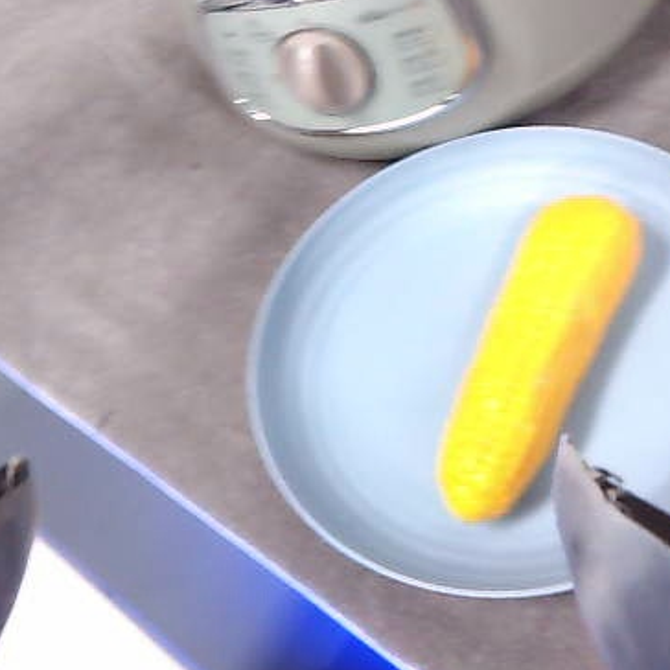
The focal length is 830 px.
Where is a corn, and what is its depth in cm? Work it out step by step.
Position in the image: (577, 258)
Edge pixels: (457, 516), (604, 199)
Size in pixels = sqrt((604 - 457)^2 + (516 - 199)^2) = 349 px
Real size: about 12.9 cm
Depth = focal length * real size / size in pixels = 830 * 12.9 / 349 = 30.7 cm
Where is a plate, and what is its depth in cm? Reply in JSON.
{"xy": [372, 310], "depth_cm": 36.4}
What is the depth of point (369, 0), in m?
0.309
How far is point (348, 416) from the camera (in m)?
0.341
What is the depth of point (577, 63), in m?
0.351
